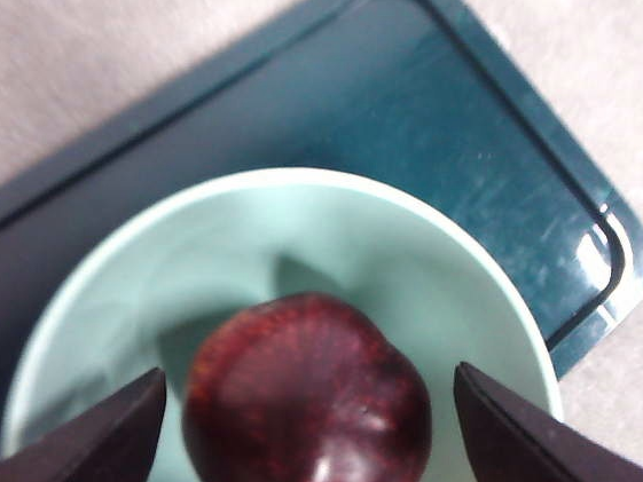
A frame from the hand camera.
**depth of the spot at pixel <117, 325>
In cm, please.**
13.6 centimeters, roughly.

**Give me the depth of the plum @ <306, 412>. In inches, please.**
It's roughly 4.1 inches from the lens.

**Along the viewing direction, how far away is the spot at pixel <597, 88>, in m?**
Approximately 0.217 meters.

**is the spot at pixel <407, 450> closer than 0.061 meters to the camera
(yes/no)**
no

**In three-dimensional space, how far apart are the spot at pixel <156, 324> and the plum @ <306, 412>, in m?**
That's roughly 0.072 meters.

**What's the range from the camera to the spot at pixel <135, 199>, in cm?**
About 17.3 centimeters.

